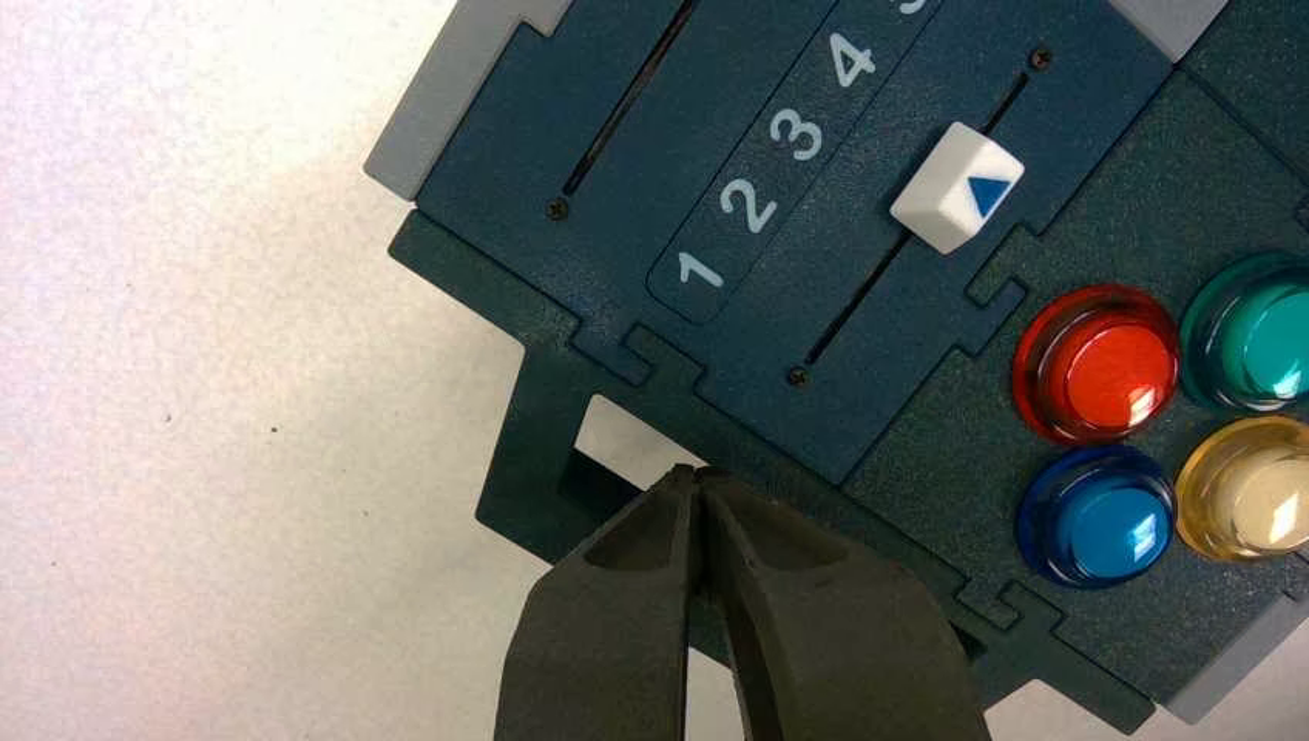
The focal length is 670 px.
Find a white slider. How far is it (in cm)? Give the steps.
Position in the image: (957, 187)
Opposite edges: (922, 163), (991, 215)
Apparent span = sqrt((991 - 922)^2 + (215 - 163)^2) = 86 px
Actual span: about 1.4 cm
Depth = focal length * actual span / apparent span = 670 * 1.4 / 86 = 10.9 cm
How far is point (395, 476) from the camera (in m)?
0.160
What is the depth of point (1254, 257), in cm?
12.4
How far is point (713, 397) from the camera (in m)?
0.123
